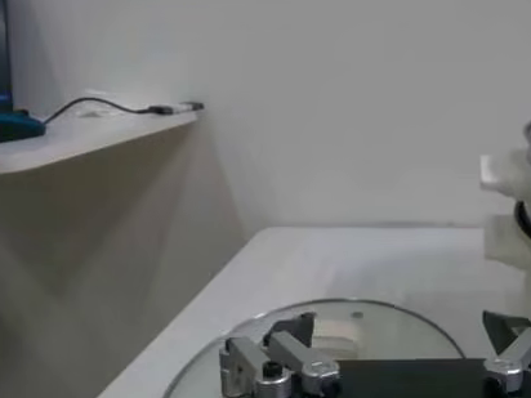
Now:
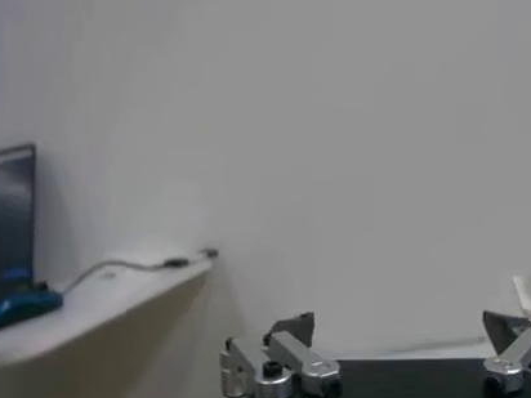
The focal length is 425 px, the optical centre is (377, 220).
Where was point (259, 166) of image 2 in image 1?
[251, 18]
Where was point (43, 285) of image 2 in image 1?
[24, 112]
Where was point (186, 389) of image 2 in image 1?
[167, 234]
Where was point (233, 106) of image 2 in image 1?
out of view
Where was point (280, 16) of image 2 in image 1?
out of view
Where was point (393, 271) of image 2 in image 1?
[376, 147]
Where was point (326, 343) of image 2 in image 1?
[303, 208]
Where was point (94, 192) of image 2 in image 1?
[72, 22]
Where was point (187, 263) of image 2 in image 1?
[171, 112]
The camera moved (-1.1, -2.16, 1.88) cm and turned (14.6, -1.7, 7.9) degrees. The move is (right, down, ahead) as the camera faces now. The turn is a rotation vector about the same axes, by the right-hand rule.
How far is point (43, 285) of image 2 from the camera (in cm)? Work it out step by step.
Same point in image 1: (24, 112)
Lens distortion: too large to triangulate
Depth by eye: about 60.0 cm
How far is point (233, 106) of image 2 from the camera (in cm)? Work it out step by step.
Same point in image 1: out of view, so can't triangulate
Depth by eye: about 67.9 cm
